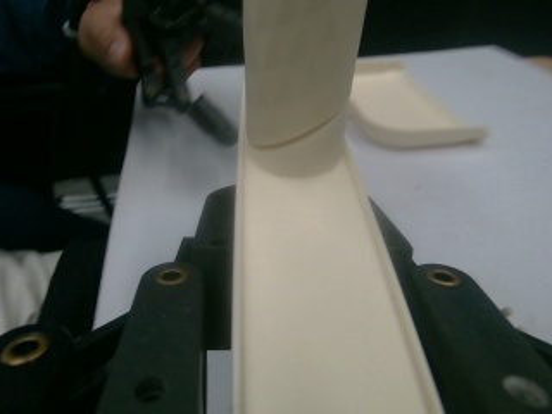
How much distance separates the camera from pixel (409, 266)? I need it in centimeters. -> Around 8 centimeters.
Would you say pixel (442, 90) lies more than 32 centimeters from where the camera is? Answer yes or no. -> Yes.
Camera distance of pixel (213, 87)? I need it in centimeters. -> Around 43 centimeters.
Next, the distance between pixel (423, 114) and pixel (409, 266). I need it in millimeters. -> Around 337 millimeters.
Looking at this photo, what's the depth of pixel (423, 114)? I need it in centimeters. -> Around 38 centimeters.
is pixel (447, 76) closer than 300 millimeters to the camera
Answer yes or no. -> No.
